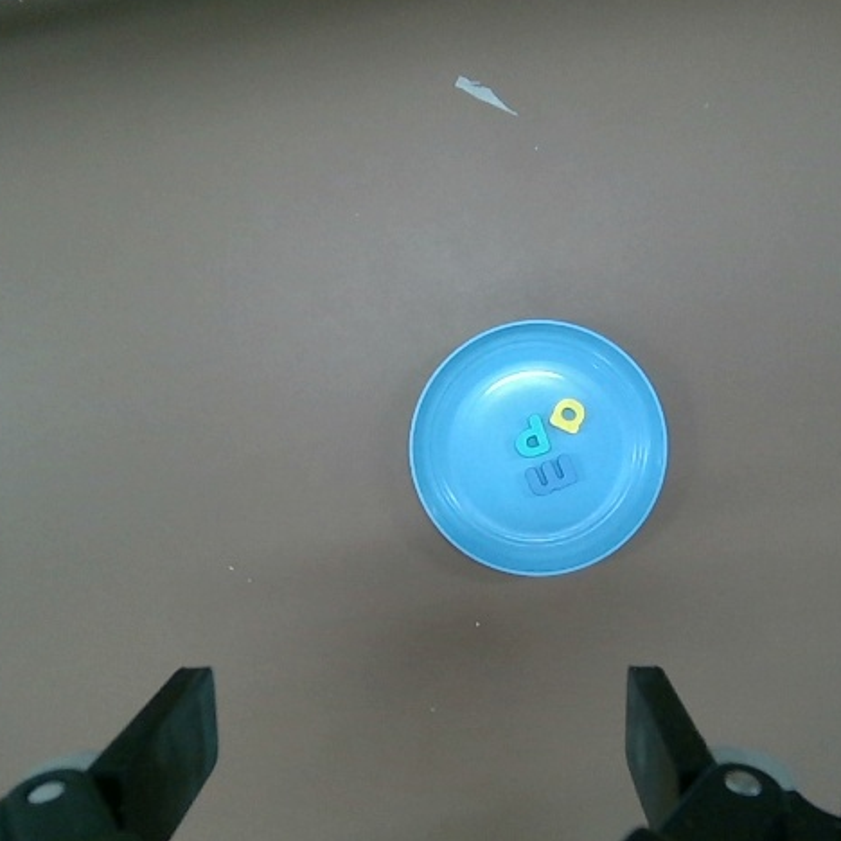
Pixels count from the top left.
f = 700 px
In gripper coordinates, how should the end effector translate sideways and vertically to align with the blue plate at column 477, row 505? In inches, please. Right: 0.7 inches; down: 1.6 inches.
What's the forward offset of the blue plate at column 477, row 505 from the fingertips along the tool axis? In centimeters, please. 38.4 centimeters.
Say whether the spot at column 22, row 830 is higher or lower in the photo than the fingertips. Lower.
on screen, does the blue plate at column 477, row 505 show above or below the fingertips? Above.
